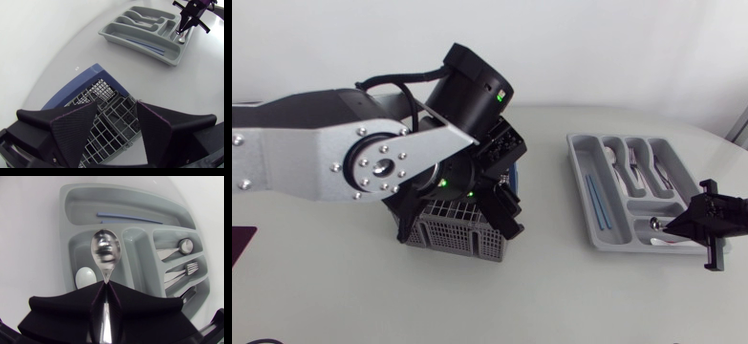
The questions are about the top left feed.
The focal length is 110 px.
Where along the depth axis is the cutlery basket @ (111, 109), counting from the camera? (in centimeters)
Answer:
18.3 centimeters
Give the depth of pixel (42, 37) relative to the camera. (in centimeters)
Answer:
48.2 centimeters
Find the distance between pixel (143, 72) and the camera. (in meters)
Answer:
0.330 meters
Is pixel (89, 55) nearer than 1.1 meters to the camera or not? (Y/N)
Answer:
Y
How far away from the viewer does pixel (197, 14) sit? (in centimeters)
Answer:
19.5 centimeters
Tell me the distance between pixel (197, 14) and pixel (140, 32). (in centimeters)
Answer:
23.2 centimeters
